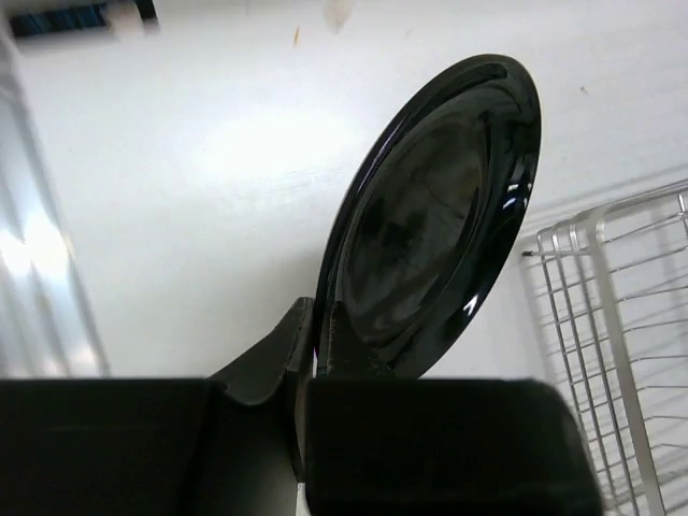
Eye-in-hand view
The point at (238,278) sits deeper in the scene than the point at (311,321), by 24.0 cm.
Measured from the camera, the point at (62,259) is 35.4 cm away.
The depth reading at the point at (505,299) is 41.5 cm.
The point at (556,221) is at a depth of 42.8 cm.
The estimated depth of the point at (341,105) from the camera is 38.7 cm.
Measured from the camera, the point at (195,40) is 36.4 cm away.
